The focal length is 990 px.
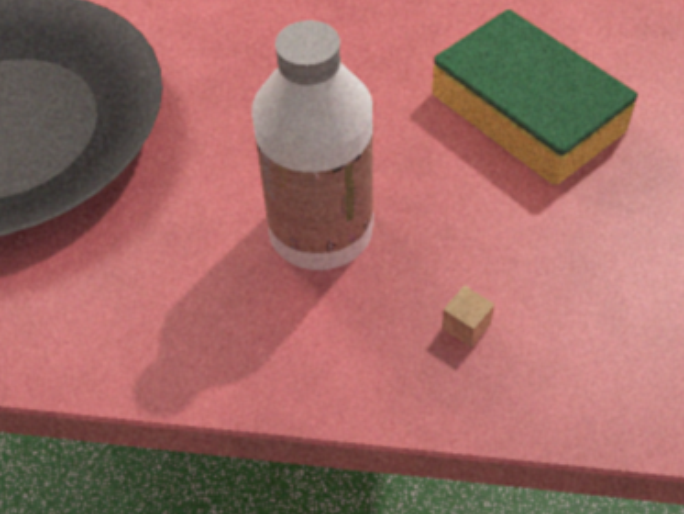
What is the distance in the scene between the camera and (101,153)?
0.59 m

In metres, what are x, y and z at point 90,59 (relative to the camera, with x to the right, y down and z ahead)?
(-0.165, -0.129, 0.639)

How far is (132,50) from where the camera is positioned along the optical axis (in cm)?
62.7

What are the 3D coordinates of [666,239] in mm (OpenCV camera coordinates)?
(181, -10, 554)

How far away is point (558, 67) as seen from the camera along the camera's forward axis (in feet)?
1.94

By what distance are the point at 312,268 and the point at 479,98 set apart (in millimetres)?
146

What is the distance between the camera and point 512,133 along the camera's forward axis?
57.8 centimetres

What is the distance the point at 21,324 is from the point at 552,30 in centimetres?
38.7

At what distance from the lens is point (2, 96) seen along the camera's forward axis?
2.060ft

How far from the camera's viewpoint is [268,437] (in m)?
0.49

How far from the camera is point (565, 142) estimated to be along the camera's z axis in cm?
55.5

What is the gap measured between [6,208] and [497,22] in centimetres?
31.9

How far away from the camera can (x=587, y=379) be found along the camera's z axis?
505mm
